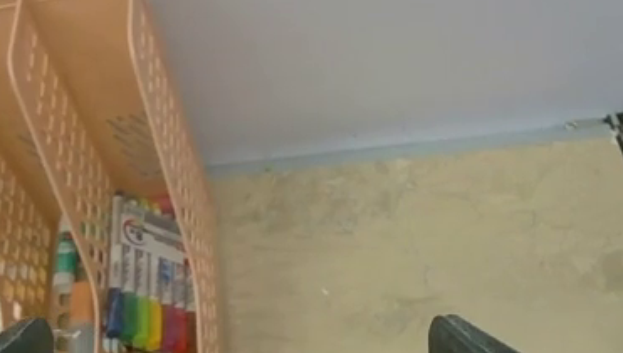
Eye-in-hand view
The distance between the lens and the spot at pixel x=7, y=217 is 23.4 in.
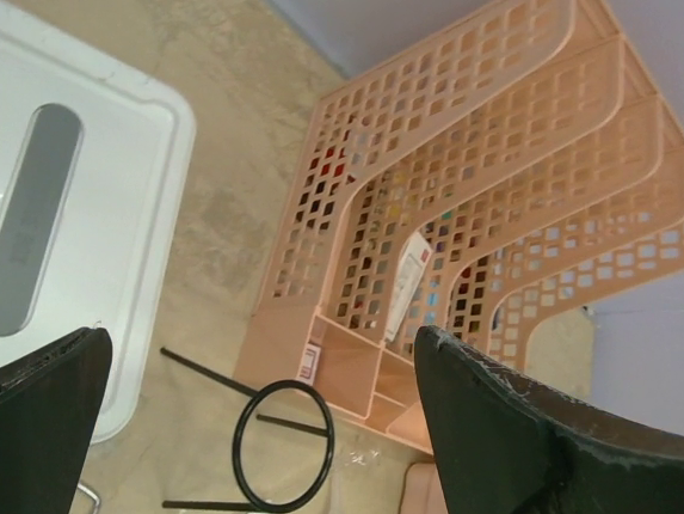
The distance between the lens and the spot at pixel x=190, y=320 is 16.6 in.
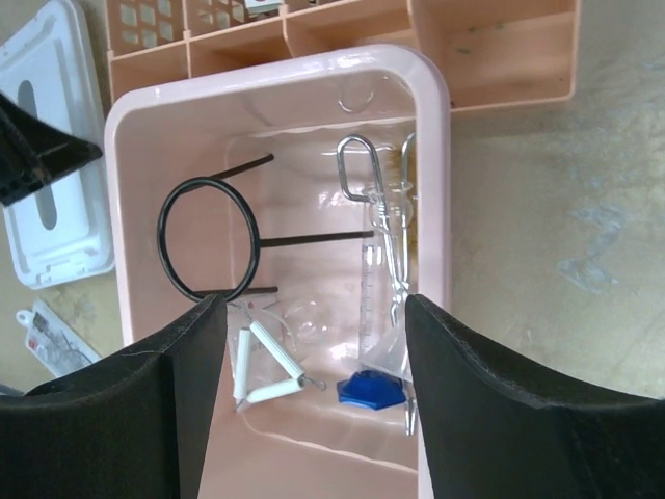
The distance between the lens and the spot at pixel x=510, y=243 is 12.8 in.
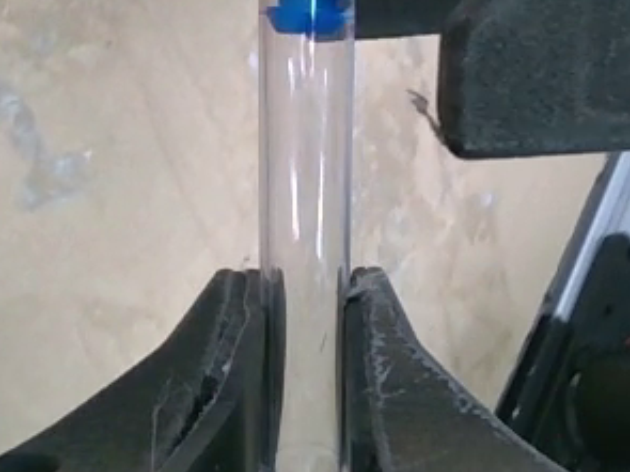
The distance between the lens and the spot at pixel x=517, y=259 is 19.7 in.
